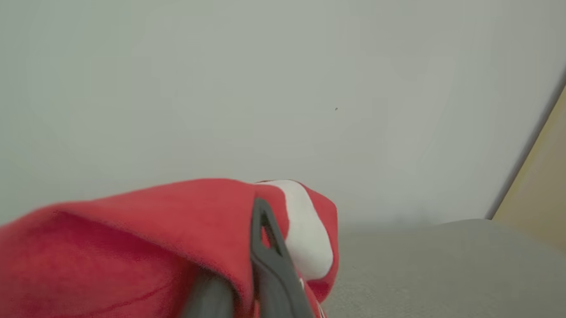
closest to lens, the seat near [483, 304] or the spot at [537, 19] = the seat near [483, 304]
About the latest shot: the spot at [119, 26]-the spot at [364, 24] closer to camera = the spot at [119, 26]
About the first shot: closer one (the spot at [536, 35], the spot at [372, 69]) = the spot at [372, 69]
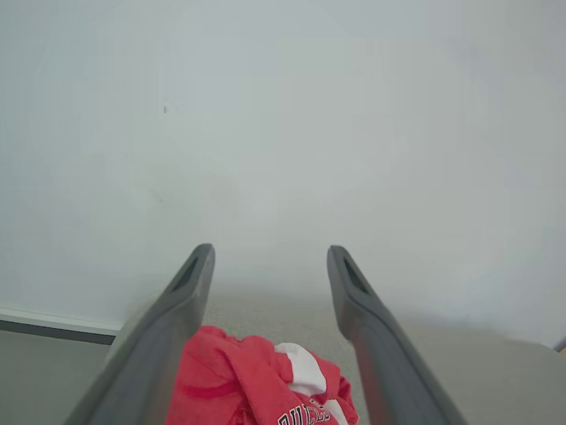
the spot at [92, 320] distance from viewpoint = 64.0 centimeters
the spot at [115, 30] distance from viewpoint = 40.2 centimeters
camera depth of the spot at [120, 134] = 46.2 centimeters
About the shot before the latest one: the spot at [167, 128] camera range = 40.8 centimeters
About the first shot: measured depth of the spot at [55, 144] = 34.8 centimeters
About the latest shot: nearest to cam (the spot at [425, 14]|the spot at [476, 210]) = the spot at [425, 14]
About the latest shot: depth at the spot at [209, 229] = 54.2 centimeters
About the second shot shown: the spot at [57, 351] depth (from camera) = 63.9 centimeters
